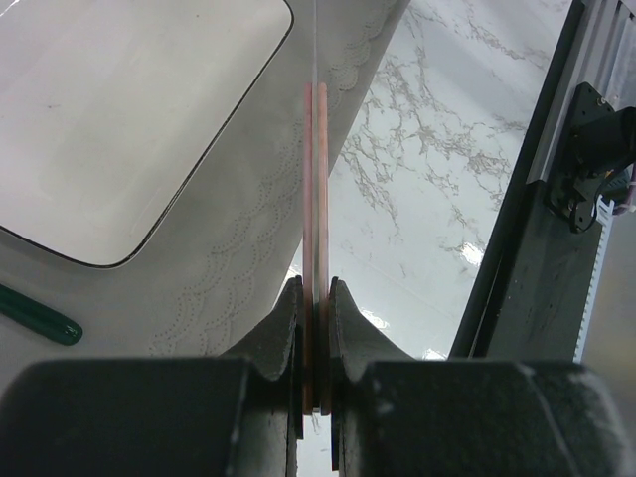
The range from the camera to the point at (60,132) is 24.6 centimeters.
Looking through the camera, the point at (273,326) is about 9.7 centimeters away.
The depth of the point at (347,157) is 34.9 centimeters.
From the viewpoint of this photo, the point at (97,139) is 25.4 centimeters away.
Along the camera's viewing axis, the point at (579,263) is 44.8 centimeters out.
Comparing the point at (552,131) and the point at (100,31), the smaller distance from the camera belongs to the point at (100,31).
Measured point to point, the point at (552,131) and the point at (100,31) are 48.1 centimeters apart.
